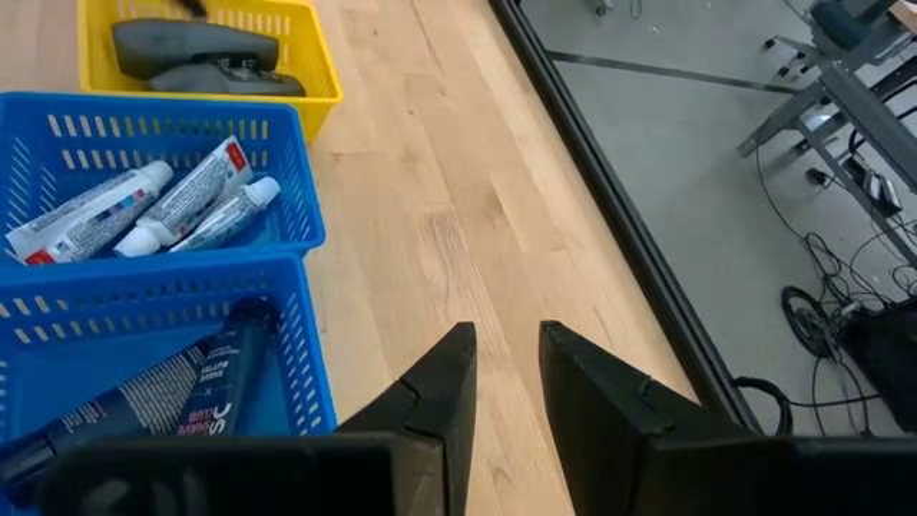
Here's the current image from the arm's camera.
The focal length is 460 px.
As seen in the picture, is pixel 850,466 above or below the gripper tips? below
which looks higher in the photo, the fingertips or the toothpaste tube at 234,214 the toothpaste tube at 234,214
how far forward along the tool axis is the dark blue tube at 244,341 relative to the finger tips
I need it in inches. 4.7
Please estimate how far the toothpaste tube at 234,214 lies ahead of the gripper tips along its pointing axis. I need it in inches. 7.4
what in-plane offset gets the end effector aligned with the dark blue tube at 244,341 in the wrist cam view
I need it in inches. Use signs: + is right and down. -5.0, 2.8
